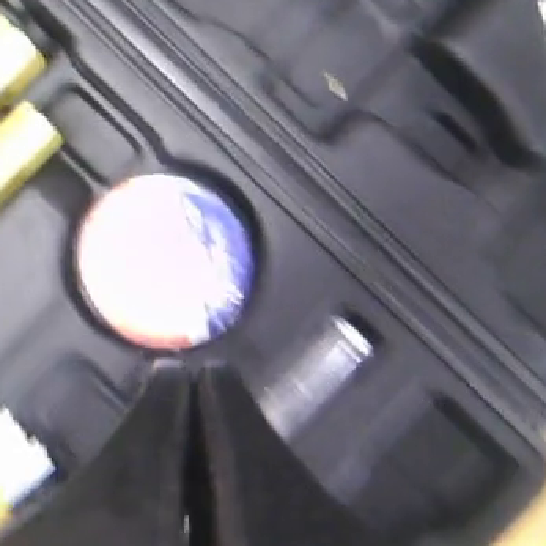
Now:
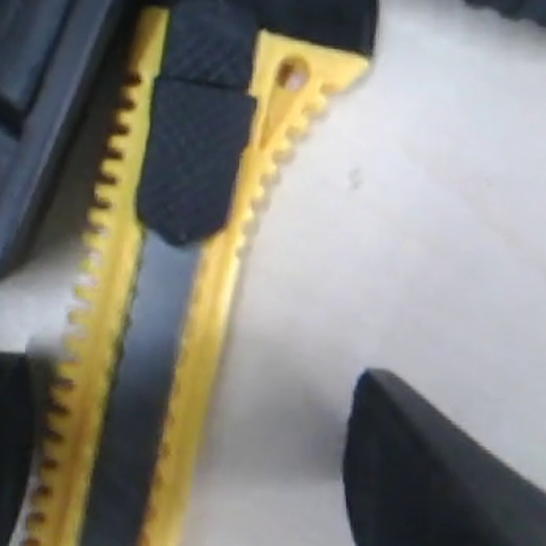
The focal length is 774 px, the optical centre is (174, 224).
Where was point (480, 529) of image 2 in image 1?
on the gripper
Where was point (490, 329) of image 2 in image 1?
out of view
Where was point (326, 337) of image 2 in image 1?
out of view
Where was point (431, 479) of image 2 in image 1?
on the gripper
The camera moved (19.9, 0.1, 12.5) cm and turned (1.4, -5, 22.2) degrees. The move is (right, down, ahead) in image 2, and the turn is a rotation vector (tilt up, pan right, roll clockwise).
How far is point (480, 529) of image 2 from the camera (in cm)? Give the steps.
In image 1: it moves with the camera, so can't triangulate
Estimated depth: about 7.5 cm
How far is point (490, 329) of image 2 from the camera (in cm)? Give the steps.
In image 1: out of view, so can't triangulate
Estimated depth: about 12.4 cm
